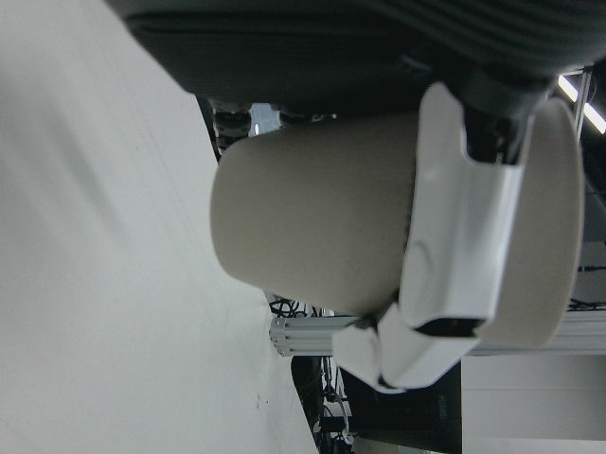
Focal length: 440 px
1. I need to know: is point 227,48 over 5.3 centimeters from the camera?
Yes
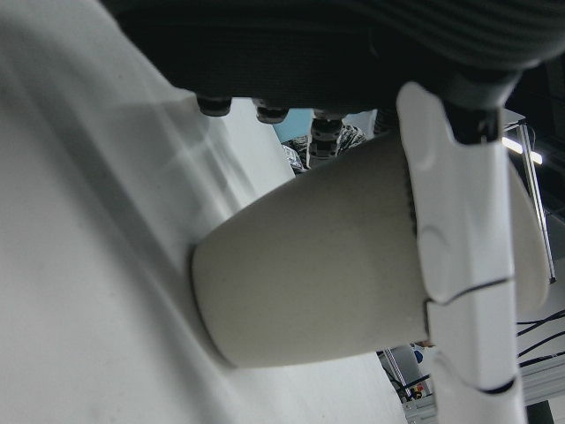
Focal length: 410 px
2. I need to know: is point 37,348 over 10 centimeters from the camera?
No
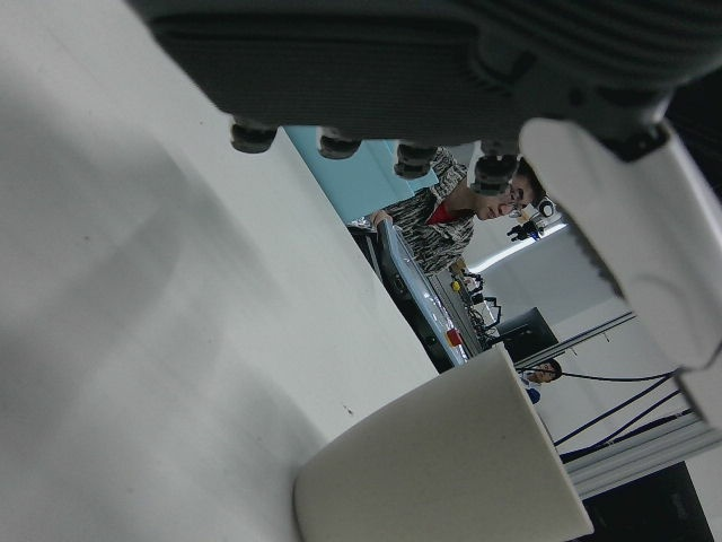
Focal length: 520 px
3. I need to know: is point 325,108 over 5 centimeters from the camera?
Yes
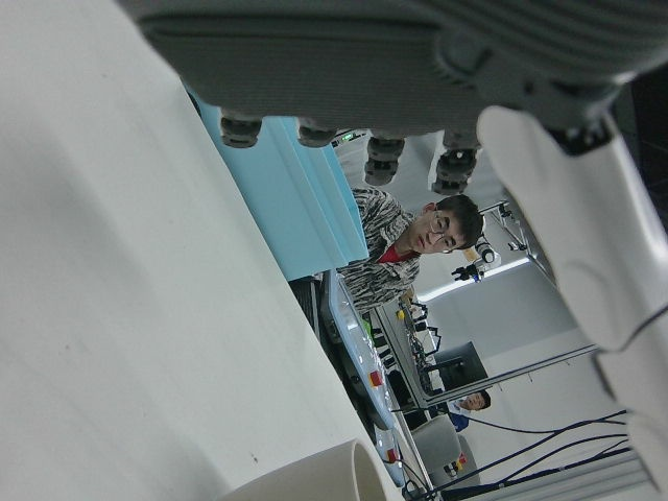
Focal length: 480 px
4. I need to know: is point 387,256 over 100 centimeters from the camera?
Yes
